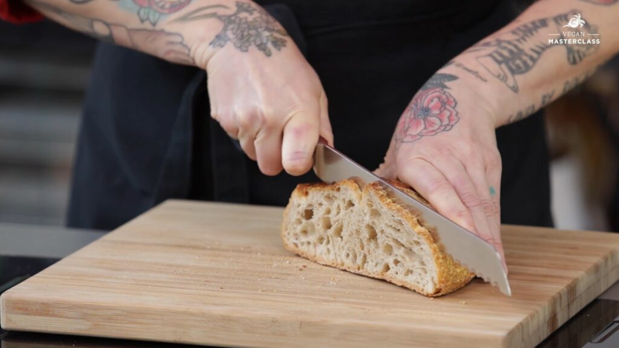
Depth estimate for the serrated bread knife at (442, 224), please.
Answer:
The serrated bread knife at (442, 224) sits about 1.218 metres away.
